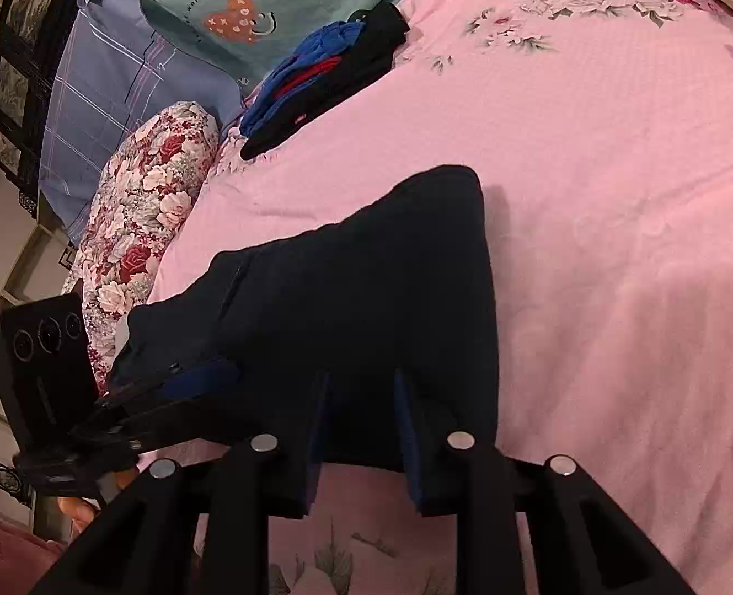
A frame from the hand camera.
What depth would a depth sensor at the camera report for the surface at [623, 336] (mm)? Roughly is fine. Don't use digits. ninety-seven millimetres
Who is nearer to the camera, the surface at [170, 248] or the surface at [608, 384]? the surface at [608, 384]
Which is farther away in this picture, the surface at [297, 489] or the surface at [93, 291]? the surface at [93, 291]
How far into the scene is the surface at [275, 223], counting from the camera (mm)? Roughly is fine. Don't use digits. three hundred thirty-nine millimetres
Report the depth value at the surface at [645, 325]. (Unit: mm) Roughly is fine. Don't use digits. ninety-three millimetres
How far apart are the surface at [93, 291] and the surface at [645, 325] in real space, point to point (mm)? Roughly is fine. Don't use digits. seven hundred forty-four millimetres
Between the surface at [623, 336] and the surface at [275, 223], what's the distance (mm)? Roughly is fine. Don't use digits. three hundred twenty millimetres
